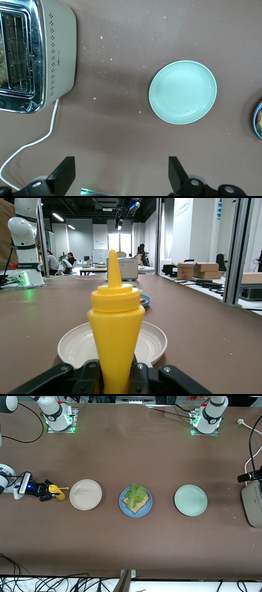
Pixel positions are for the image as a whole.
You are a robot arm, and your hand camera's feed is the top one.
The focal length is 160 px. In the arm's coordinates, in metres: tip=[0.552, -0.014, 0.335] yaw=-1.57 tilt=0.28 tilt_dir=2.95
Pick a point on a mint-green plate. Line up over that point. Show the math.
Mint-green plate: at (183, 92)
Where the gripper would land: (134, 80)
Offset right in the image ≈ 0.148 m
Offset up in the image ≈ -0.039 m
Image right, in the arm's axes = (cos(yaw), sin(yaw)) = (cos(-1.57), sin(-1.57)) = (0.001, -1.000)
Image up, in the arm's axes = (-sin(yaw), cos(yaw)) = (1.000, 0.001)
Move = offset right * image right + offset up * image up = 0.148 * (0.001, -1.000) + (-0.039) * (1.000, 0.001) = (-0.039, -0.148) m
Goal = tip + move = (0.552, -0.014) + (-0.039, -0.148) = (0.513, -0.162) m
Length of the move = sqrt((-0.039)^2 + (-0.148)^2) = 0.153 m
Already lined up (within 0.02 m)? 0.153 >= 0.02, so no
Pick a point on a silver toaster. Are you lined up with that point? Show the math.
Silver toaster: at (37, 53)
Where the gripper would land: (134, 80)
Offset right in the image ≈ -0.171 m
Offset up in the image ≈ 0.098 m
Image right, in the arm's axes = (cos(yaw), sin(yaw)) = (cos(-1.57), sin(-1.57)) = (0.001, -1.000)
Image up, in the arm's axes = (-sin(yaw), cos(yaw)) = (1.000, 0.001)
Move = offset right * image right + offset up * image up = -0.171 * (0.001, -1.000) + 0.098 * (1.000, 0.001) = (0.098, 0.171) m
Goal = tip + move = (0.552, -0.014) + (0.098, 0.171) = (0.650, 0.157) m
Length of the move = sqrt(0.098^2 + 0.171^2) = 0.197 m
Lined up (within 0.02 m)? 0.197 >= 0.02, so no
